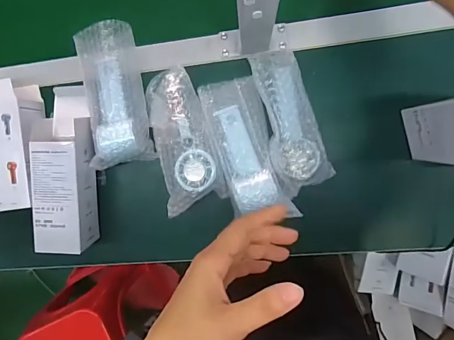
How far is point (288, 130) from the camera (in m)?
0.455
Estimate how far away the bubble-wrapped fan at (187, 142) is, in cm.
53.3
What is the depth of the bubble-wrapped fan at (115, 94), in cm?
54.6
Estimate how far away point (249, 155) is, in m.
0.492
